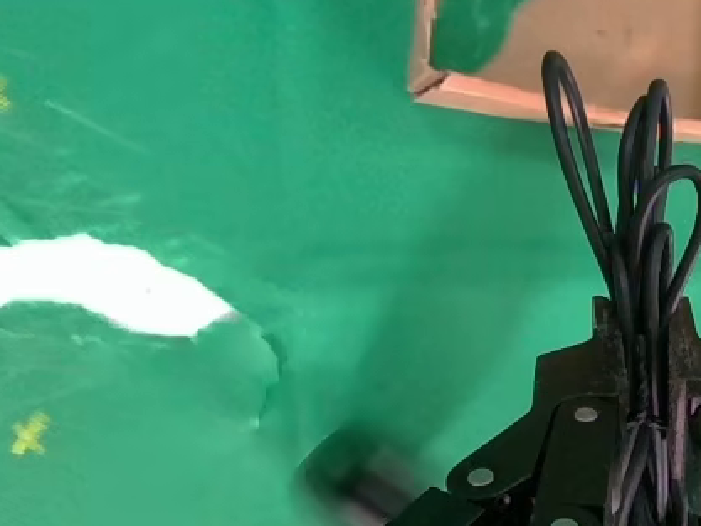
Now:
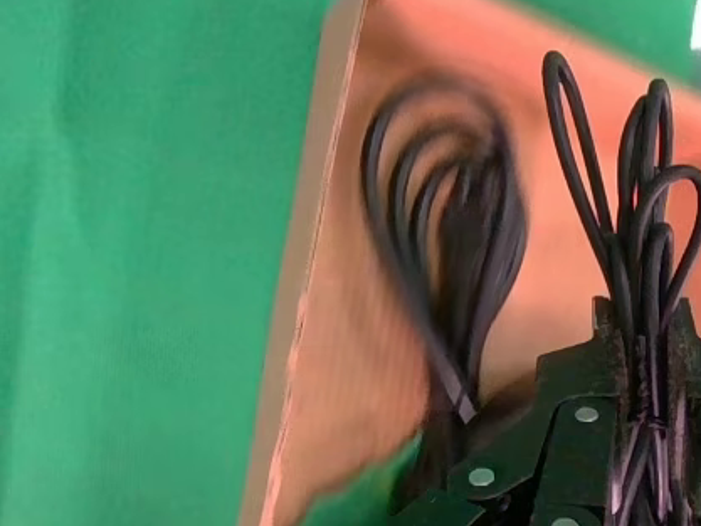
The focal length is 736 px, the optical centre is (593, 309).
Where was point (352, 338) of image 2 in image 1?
out of view
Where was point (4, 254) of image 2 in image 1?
out of view
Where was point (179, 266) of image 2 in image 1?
out of view
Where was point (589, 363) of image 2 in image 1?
on the gripper
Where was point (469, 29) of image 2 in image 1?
out of view
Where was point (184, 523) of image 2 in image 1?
out of view
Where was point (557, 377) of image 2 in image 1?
on the gripper
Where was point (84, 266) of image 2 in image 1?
out of view
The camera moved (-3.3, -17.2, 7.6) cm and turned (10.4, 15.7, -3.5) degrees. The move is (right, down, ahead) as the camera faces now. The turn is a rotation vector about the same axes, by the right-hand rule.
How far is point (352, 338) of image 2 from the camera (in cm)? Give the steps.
Match in image 1: out of view, so can't triangulate
Depth by eye: about 25.8 cm
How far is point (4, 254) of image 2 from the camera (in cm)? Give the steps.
Match in image 1: out of view, so can't triangulate
Depth by eye: about 19.9 cm
